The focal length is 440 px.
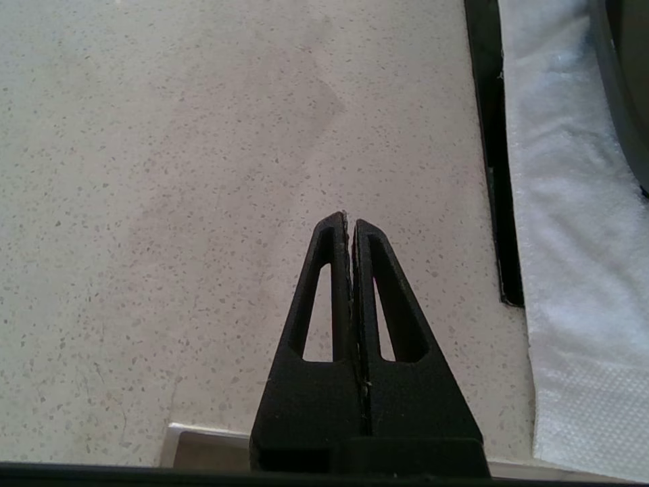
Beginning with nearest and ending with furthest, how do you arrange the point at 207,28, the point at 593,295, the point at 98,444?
the point at 98,444
the point at 593,295
the point at 207,28

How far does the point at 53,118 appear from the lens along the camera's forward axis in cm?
35.4

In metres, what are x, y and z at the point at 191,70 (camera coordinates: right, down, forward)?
(-0.122, -0.158, 0.396)

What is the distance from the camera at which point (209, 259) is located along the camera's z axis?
30.4cm

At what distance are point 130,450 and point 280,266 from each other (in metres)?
0.15

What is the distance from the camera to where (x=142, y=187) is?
328mm

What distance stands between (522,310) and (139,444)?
26.1 centimetres

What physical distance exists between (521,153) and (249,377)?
0.28 m

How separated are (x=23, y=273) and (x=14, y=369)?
0.217ft

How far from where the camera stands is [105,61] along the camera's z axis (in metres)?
0.39

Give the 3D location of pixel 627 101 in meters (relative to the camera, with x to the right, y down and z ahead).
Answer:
(0.210, -0.098, 0.315)

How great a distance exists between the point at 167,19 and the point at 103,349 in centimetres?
33.2

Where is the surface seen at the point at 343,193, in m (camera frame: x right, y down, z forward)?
(0.014, -0.039, 0.343)

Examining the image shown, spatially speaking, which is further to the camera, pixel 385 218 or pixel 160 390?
pixel 385 218

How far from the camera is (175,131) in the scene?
0.36 m

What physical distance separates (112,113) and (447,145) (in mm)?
284

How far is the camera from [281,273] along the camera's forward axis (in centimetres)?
30.4

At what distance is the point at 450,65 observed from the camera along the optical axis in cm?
43.1

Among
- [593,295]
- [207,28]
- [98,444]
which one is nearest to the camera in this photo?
[98,444]

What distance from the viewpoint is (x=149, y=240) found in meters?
0.31

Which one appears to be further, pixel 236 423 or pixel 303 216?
pixel 303 216

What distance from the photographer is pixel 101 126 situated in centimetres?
35.4

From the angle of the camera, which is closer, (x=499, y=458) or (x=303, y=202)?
(x=499, y=458)
